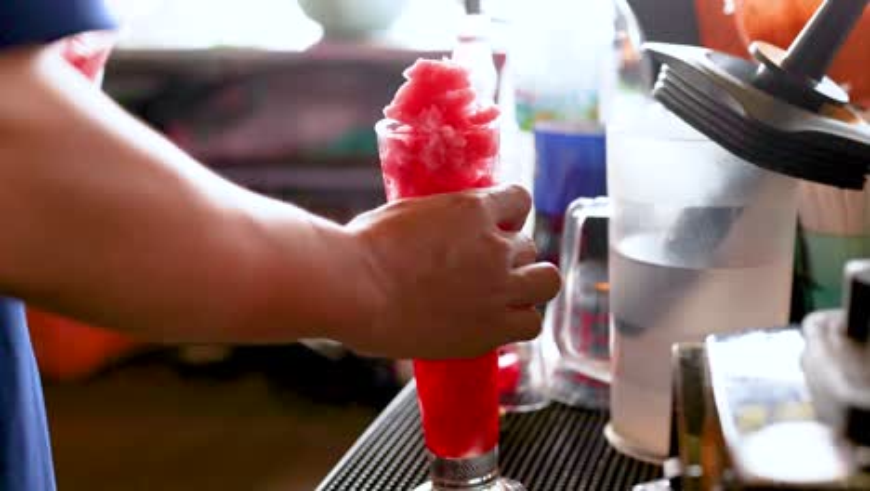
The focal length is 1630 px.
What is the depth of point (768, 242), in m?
1.185
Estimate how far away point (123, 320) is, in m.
0.905
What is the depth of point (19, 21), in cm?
91.5
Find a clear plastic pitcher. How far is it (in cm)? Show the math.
Position in the image: (685, 259)
Edges: (647, 460), (707, 140)
Size in the image = √((707 − 647)² + (460 − 140)²) = 326 px
Real size ≈ 24.0 cm
Distance from the camera = focal length × real size / size in the image = 1630 × 24.0 / 326 = 120.0 cm
